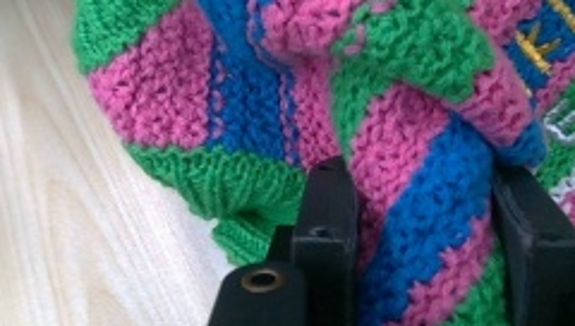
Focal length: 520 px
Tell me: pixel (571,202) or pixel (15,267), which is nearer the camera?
pixel (571,202)
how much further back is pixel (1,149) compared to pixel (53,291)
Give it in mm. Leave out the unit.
29
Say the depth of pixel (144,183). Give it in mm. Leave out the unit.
175
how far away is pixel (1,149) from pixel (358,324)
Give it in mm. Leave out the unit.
174
